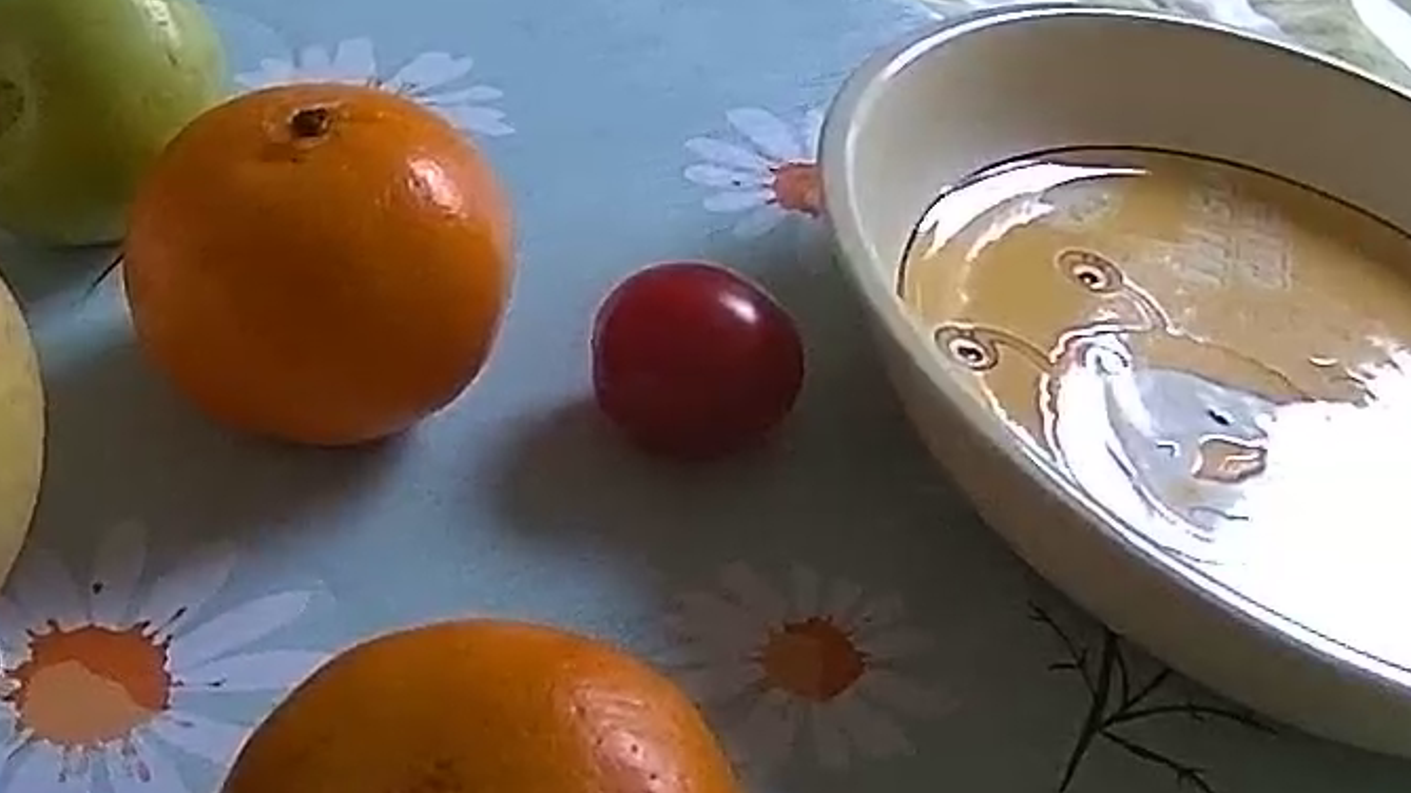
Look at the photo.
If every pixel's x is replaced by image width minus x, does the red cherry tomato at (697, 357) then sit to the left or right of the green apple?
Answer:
left
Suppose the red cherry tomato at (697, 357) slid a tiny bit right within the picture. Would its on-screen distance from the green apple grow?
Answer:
yes
